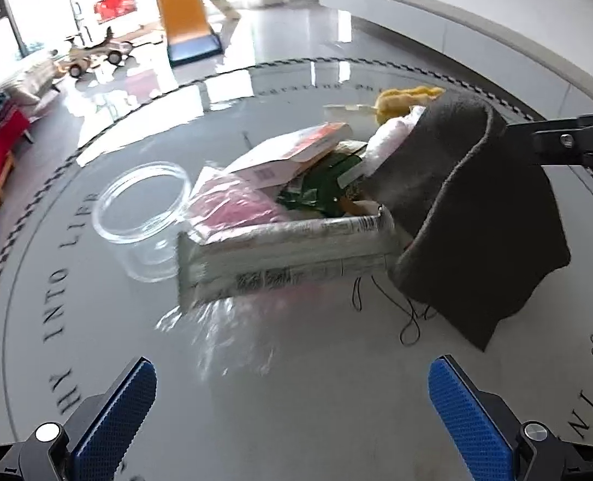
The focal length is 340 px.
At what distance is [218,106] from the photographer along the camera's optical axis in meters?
0.445

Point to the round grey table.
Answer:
(292,444)

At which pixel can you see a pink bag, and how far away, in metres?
(232, 205), 0.229 metres

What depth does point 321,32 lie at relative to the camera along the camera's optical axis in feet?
6.874

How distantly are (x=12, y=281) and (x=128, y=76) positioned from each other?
2151 millimetres

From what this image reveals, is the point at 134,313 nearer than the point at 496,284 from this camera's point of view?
No

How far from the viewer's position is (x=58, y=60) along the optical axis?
6.554 feet

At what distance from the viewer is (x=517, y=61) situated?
3.046 ft

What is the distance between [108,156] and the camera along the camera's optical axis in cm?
39.2

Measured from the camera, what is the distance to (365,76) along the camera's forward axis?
0.494m

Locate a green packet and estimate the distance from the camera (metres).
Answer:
[320,188], 0.257 metres

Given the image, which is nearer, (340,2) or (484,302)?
(484,302)

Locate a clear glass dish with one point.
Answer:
(142, 205)

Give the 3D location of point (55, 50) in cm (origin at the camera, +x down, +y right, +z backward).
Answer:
(-158.5, -188.2, -185.5)

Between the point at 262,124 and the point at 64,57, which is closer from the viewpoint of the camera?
the point at 262,124

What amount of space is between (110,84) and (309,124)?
7.010 ft

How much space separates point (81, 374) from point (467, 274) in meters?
0.284

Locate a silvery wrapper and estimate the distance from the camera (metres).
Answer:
(286,253), 0.196 metres

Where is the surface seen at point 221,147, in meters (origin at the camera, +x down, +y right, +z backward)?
(-0.109, -0.085, -0.373)

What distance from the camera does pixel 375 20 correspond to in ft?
5.291

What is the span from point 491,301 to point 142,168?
37.4cm

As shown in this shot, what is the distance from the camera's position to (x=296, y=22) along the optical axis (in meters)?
2.357
